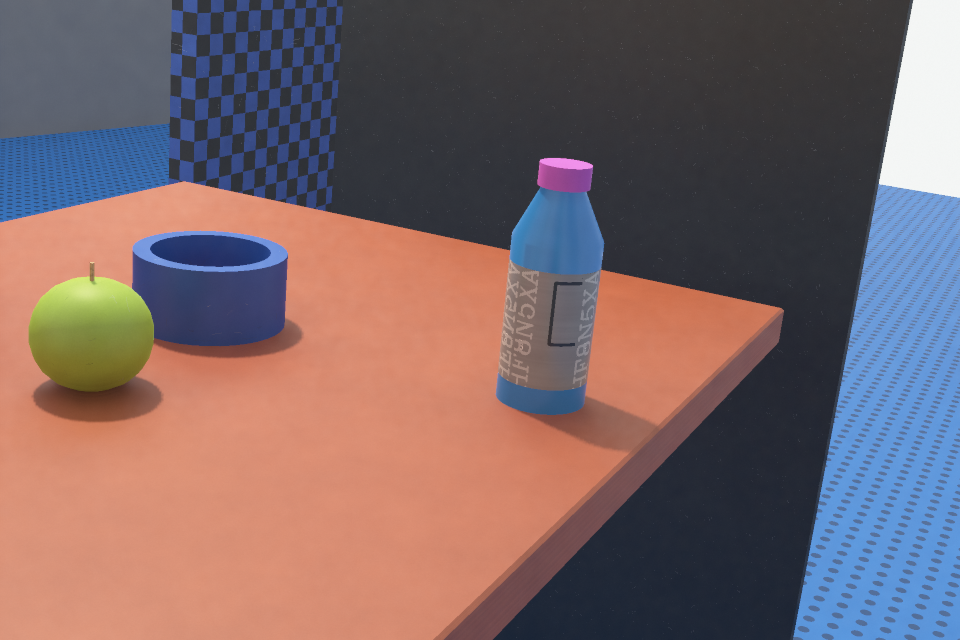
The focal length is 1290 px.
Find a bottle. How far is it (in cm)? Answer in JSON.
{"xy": [551, 294], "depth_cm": 72.0}
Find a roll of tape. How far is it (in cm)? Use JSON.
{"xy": [211, 292], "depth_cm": 78.9}
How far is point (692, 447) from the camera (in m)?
1.368
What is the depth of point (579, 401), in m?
0.752
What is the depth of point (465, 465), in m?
0.665
